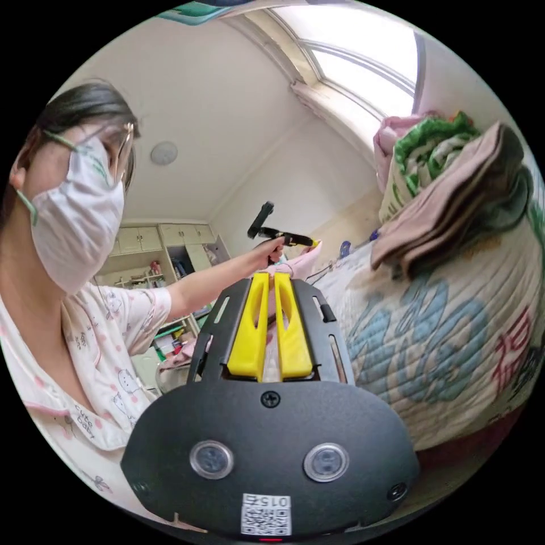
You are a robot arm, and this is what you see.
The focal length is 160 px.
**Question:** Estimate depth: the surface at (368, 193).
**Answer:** approximately 2.591 m

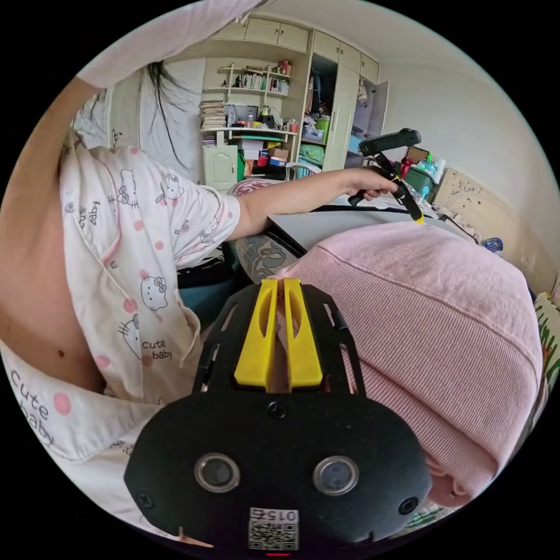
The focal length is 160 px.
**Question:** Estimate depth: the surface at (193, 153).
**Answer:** approximately 2.409 m

